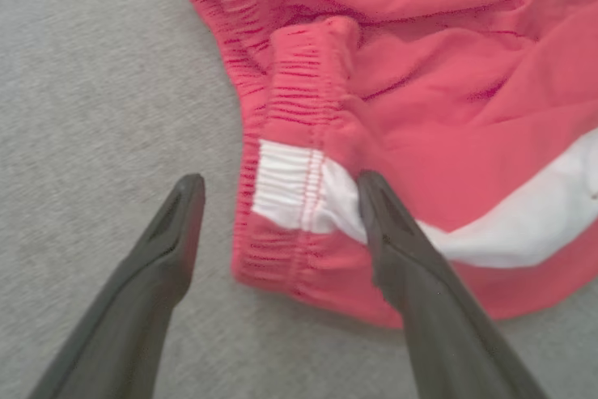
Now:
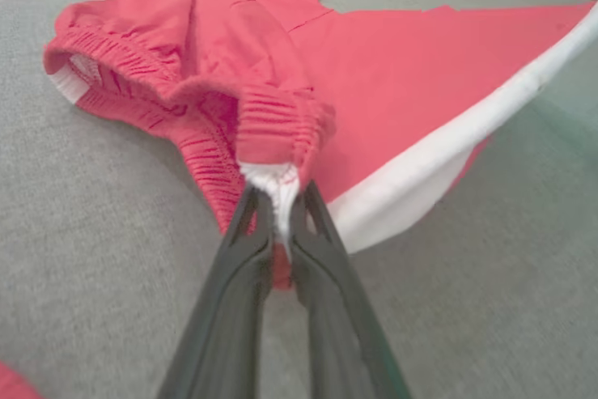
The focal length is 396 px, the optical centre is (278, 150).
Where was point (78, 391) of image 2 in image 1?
out of view
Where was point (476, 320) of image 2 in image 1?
[341, 364]
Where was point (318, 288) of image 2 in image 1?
on the gripper
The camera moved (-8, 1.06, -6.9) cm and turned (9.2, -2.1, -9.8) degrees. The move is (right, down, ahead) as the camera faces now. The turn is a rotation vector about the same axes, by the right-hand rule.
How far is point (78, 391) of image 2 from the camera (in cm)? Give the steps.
Match in image 1: out of view, so can't triangulate
Depth ≈ 13.2 cm
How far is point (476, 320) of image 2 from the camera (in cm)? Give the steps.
Match in image 1: (341, 364)
Lens distortion: small
With the camera's turn undone = (341, 364) rotated by (-9.2, 2.1, 9.8) degrees = (316, 466)
Parallax in x = 316 - 476 = -160 px
Pixels from centre = 316 - 278 = 38 px
Depth = (focal length · move right - pixels from centre · move ahead) / parallax = (396 · (-8) - 38 · (-6.9)) / (-160) = (-3168 - (-262.2)) / (-160) = -2905.8 / (-160) = 18.2 cm
